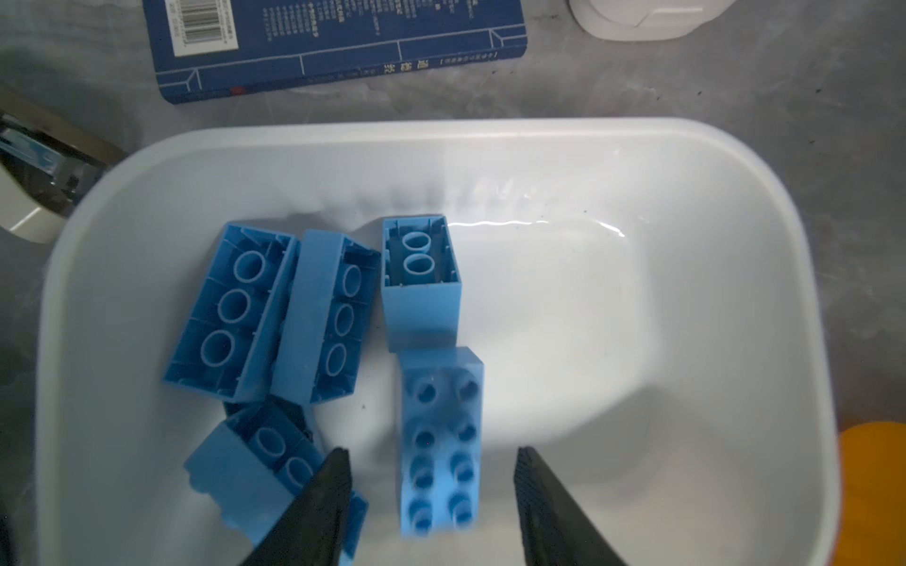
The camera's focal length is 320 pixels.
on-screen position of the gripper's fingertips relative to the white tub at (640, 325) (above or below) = Below
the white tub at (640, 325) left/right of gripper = Right
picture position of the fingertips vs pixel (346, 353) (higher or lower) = Lower
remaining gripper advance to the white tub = 8.0 centimeters
